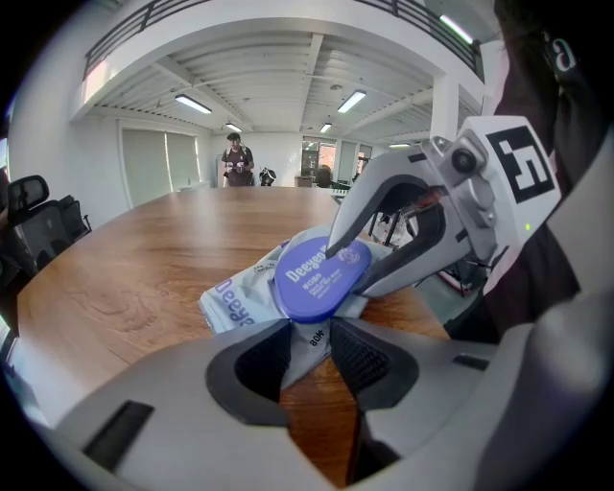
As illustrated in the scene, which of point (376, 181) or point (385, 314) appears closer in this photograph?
point (376, 181)

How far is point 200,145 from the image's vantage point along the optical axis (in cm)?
371.0

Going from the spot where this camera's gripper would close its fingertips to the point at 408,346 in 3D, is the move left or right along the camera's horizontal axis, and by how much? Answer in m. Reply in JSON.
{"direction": "right", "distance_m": 0.037}

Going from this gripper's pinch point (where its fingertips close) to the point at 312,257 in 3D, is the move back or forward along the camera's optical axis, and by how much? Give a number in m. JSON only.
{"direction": "forward", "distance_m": 0.036}

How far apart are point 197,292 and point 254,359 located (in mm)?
113

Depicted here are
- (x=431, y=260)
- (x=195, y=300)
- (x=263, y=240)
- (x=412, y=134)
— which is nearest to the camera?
(x=431, y=260)

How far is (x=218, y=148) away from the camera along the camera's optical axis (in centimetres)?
424.9

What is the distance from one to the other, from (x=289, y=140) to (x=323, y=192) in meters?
4.926

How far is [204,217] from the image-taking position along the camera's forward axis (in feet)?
1.062

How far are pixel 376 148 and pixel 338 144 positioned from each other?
146.9 centimetres

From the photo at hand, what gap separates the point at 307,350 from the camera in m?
0.085

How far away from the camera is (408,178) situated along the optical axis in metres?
0.094

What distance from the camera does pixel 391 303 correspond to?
137mm

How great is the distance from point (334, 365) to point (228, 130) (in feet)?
21.024

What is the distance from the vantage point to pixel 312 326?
96 millimetres

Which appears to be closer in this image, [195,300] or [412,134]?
[195,300]

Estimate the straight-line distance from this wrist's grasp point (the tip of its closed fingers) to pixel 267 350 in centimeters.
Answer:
5.0

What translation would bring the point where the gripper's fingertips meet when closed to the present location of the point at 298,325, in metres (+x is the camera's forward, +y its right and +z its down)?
(-0.014, -0.015, 0.004)

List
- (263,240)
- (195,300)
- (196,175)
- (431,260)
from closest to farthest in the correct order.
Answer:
(431,260), (195,300), (263,240), (196,175)

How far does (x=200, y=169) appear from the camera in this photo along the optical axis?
4017 mm

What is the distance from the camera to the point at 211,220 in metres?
0.307

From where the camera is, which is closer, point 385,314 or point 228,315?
point 228,315

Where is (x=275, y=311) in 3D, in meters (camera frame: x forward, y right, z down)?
(0.105, -0.026, 0.051)

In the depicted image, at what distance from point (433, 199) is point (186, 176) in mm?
5849

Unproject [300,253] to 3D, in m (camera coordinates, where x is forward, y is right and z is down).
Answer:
(0.151, -0.009, 0.008)

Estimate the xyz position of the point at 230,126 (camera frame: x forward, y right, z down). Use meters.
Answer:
(3.475, -2.478, -3.808)

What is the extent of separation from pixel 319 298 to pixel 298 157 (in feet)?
17.919
